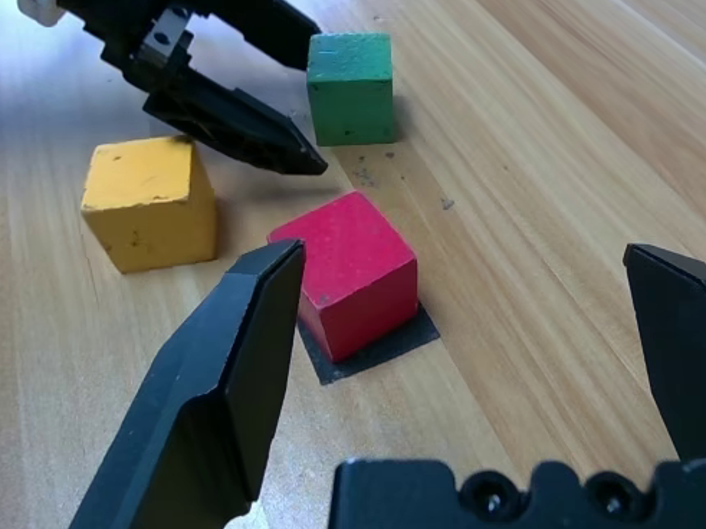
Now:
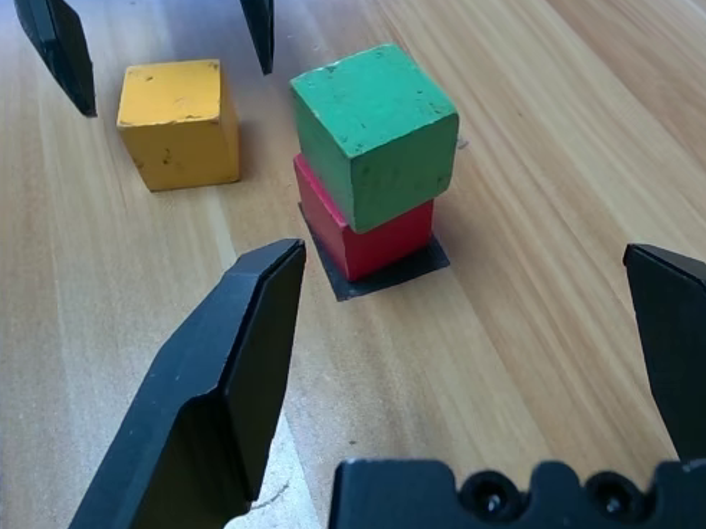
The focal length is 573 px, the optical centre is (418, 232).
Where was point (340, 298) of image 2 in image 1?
[323, 381]
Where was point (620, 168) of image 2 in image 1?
[614, 220]
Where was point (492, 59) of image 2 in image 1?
[474, 113]
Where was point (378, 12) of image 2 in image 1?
hidden
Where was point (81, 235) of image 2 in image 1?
[48, 326]
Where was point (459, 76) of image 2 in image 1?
[441, 133]
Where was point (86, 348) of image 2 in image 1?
[50, 455]
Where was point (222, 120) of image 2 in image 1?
[191, 199]
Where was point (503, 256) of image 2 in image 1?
[497, 324]
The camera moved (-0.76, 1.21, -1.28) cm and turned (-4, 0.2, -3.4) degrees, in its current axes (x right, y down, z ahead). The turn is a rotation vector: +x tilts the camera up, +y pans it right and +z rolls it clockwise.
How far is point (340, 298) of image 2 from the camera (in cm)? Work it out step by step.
Same point in image 1: (323, 381)
Lens distortion: small
Corrected for the turn = (323, 381) rotated by (4, -0.2, 3.4) degrees = (315, 333)
Disparity in y = 333 − 298 = 35 px
Pixels from centre = 333 − 232 = 101 px
Depth = (focal length × move down − pixels from centre × move ahead) ÷ disparity = (573 × 1.21 − 101 × (-1.28)) ÷ 35 = (693.33 − (-129.28)) ÷ 35 = 822.61 ÷ 35 = 23.5 cm
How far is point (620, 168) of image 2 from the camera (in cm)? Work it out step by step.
Same point in image 1: (614, 220)
Lens distortion: small
Corrected for the turn = (614, 220) rotated by (4, -0.2, 3.4) degrees = (614, 192)
Disparity in y = 192 − 168 = 24 px
Pixels from centre = 192 − 232 = -40 px
Depth = (focal length × move down − pixels from centre × move ahead) ÷ disparity = (573 × 1.21 − (-40) × (-1.28)) ÷ 24 = (693.33 − 51.2) ÷ 24 = 642.13 ÷ 24 = 26.8 cm
